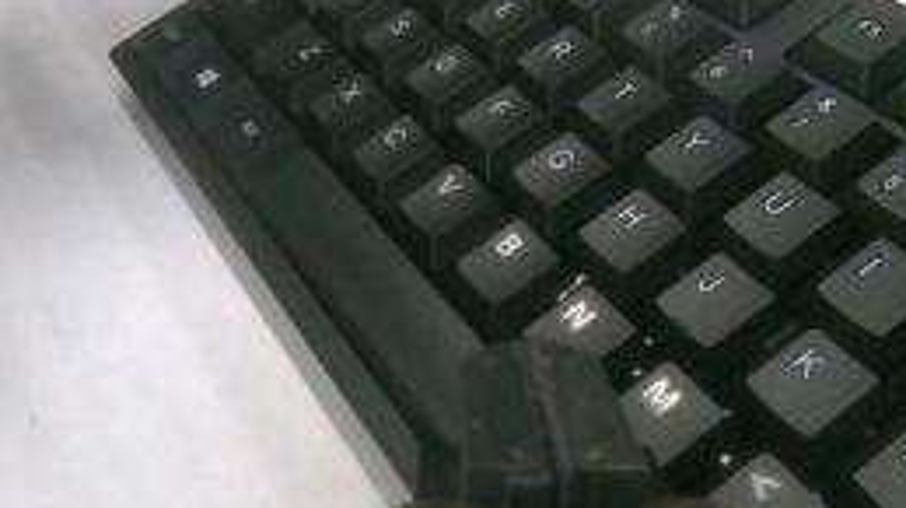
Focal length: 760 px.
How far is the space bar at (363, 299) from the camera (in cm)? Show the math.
True span ≈ 1.7 cm
Edge pixels: (335, 321), (410, 265)
Apparent span = √((410 − 335)² + (321 − 265)²) = 94 px
Depth = focal length × true span / apparent span = 760 × 1.7 / 94 = 13.7 cm
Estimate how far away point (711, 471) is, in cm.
10.7
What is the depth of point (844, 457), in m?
0.104
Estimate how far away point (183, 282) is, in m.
0.169
